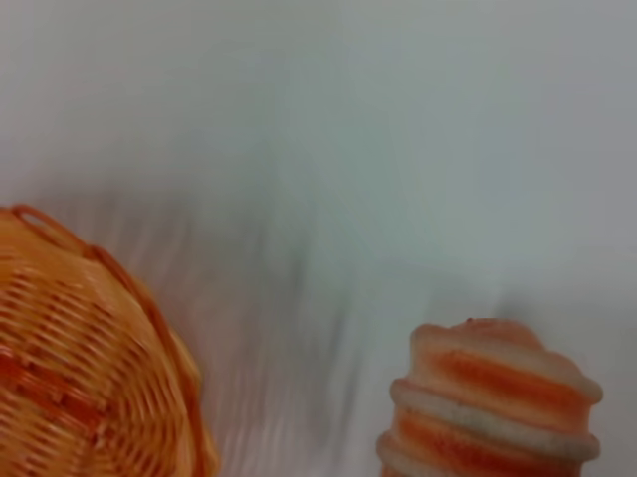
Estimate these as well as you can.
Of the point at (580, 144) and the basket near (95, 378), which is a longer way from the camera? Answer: basket near (95, 378)
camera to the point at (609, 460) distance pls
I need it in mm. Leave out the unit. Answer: 193
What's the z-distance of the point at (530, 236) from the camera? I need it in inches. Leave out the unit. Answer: 8.3
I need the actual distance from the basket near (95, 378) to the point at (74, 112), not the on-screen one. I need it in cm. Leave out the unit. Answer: 11.9
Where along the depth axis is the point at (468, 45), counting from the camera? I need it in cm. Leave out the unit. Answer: 22.7
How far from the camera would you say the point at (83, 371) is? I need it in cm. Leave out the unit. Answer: 24.9
